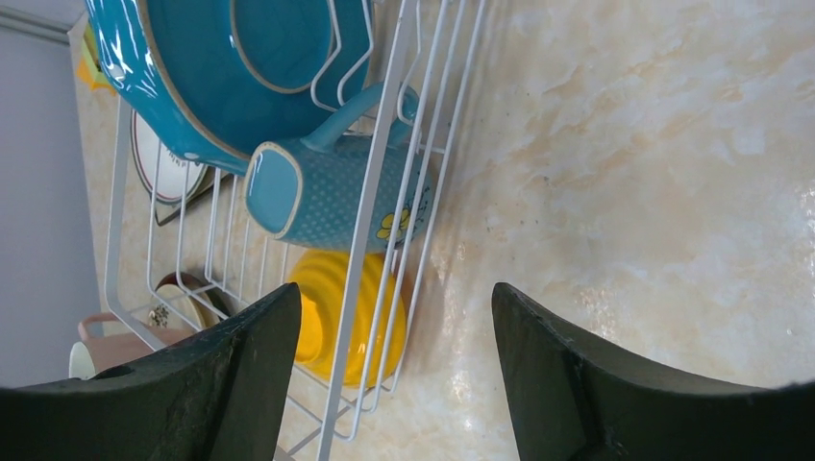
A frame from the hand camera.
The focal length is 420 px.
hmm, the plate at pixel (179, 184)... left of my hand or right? Left.
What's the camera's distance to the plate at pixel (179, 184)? 19.6 inches.
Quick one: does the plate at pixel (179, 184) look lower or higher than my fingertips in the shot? Higher.
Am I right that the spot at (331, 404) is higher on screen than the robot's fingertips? No.
